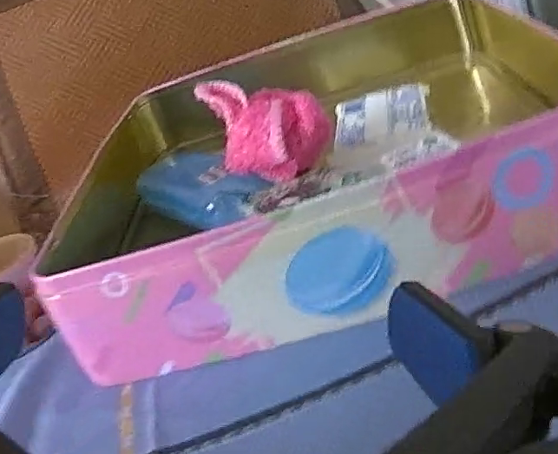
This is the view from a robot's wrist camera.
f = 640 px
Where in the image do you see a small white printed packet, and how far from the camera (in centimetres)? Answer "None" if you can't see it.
<381, 115>, 45.1 centimeters
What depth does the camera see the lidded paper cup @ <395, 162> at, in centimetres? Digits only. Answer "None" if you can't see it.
None
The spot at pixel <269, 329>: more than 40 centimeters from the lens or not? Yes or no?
No
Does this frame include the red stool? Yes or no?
No
